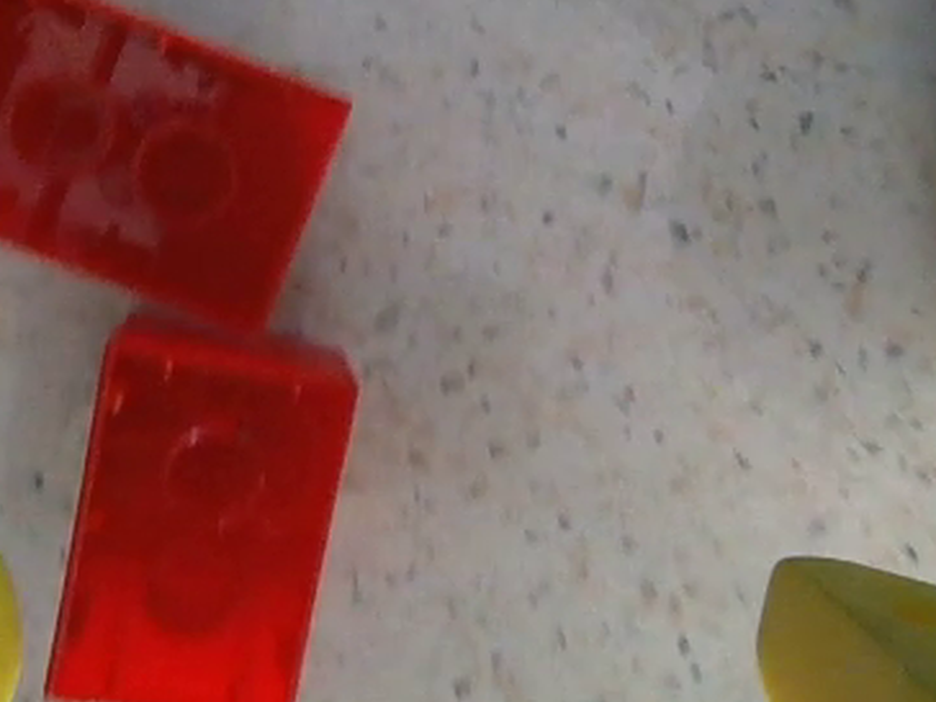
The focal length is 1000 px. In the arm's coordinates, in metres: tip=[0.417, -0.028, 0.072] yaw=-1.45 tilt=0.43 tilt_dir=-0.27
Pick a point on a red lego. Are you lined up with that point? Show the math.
Red lego: pixel (222, 435)
Spot straight below the gripper: (341, 488)
Gap right in the image ≈ -0.015 m
Gap up in the image ≈ 0.008 m
Image right, in the arm's axes = (cos(yaw), sin(yaw)) = (cos(-1.45), sin(-1.45)) = (0.121, -0.993)
Image up, in the arm's axes = (-sin(yaw), cos(yaw)) = (0.993, 0.121)
Move = gap right * image right + gap up * image up = -0.015 * (0.121, -0.993) + 0.008 * (0.993, 0.121) = (0.006, 0.016) m
Target = tip + move = (0.417, -0.028) + (0.006, 0.016) = (0.423, -0.012) m
Distance to move = sqrt(0.006^2 + 0.016^2) = 0.017 m
Lined up (within 0.02 m)? 0.017 < 0.02, so yes
